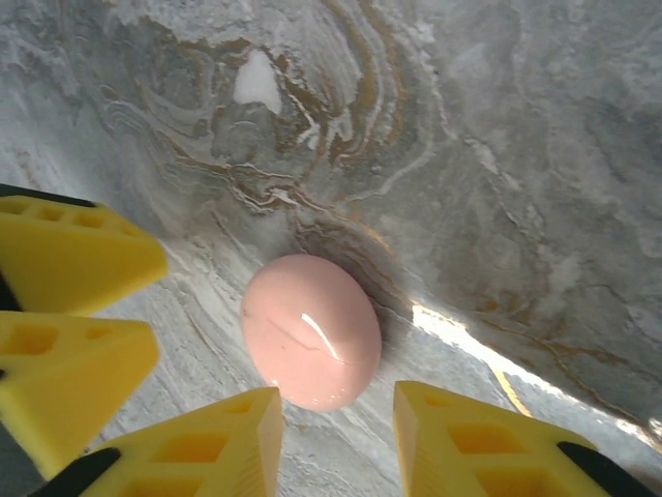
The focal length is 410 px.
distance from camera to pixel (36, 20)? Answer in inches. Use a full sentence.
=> Along the camera's viewing axis, pixel (36, 20) is 8.1 inches out.
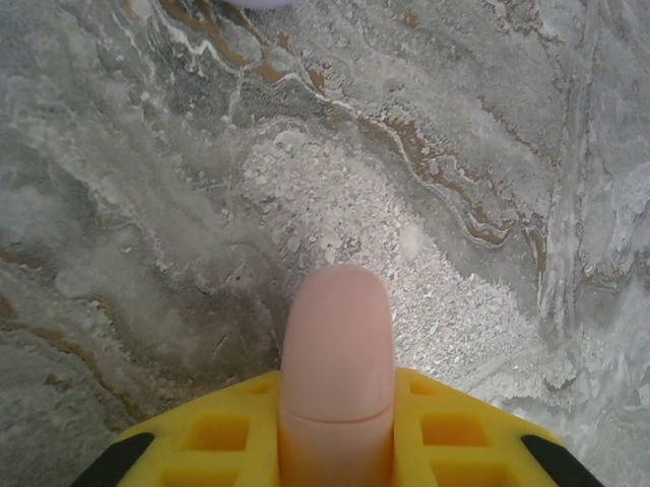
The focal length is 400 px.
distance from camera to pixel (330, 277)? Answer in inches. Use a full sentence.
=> Along the camera's viewing axis, pixel (330, 277) is 3.0 inches out.
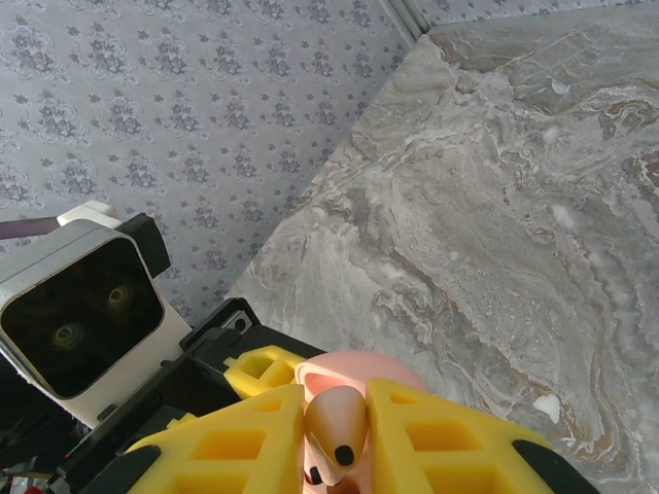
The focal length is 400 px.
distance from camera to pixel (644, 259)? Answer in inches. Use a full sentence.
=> Along the camera's viewing axis, pixel (644, 259) is 12.7 inches out.
